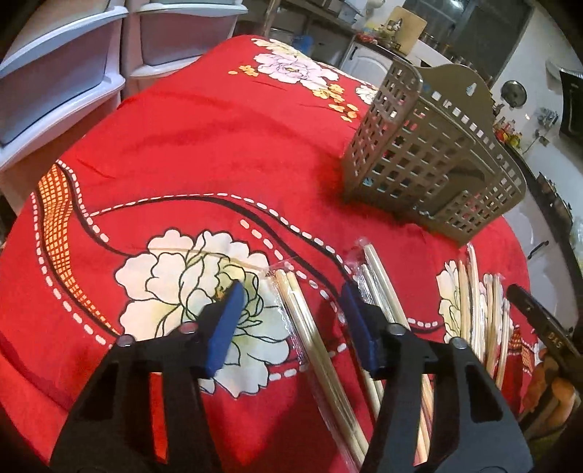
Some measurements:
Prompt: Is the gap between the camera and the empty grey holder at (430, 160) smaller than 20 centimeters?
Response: yes

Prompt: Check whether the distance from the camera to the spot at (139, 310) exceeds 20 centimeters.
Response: no

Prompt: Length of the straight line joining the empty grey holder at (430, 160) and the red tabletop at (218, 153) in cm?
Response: 16.5

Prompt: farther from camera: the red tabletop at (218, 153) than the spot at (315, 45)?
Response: no

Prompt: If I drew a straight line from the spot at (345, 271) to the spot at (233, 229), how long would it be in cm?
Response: 7.7

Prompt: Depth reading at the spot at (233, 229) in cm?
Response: 13.2

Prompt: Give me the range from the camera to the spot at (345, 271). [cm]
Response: 14.4

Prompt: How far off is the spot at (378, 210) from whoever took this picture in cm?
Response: 18.8

